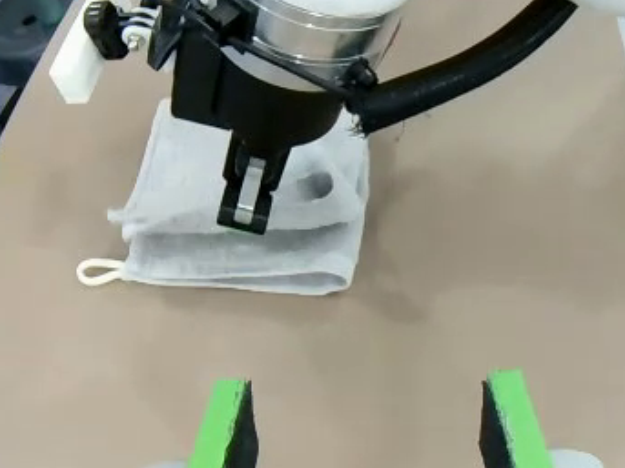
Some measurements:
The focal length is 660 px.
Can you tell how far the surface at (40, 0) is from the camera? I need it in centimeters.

132.2 centimetres

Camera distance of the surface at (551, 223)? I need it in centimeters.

50.6 centimetres

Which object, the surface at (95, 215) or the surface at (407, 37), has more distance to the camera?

the surface at (407, 37)

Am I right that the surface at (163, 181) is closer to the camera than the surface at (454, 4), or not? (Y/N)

Y

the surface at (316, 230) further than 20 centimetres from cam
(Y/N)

Y

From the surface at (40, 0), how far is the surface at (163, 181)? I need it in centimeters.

103.6 centimetres

